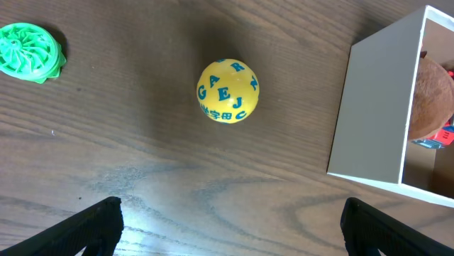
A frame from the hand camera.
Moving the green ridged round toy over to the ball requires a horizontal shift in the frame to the right.
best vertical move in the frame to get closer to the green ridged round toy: up
